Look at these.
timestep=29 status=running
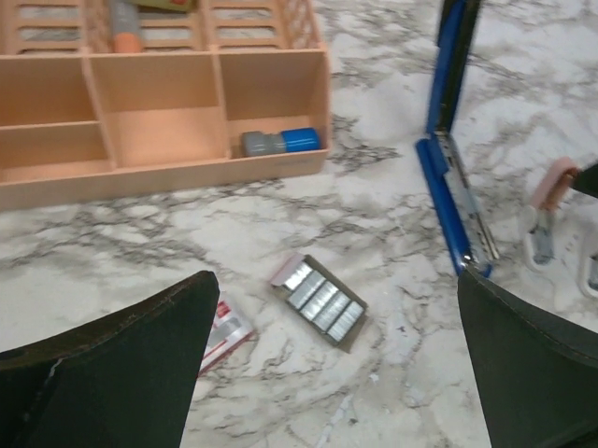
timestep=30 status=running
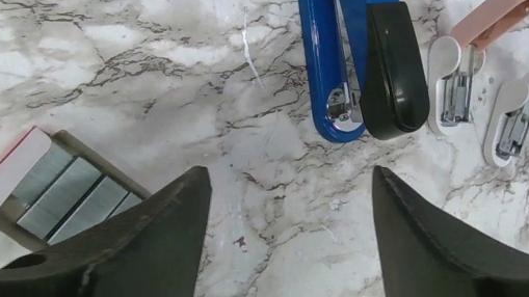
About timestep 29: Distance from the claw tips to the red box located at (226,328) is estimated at eighteen centimetres.
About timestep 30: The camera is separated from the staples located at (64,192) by nineteen centimetres.
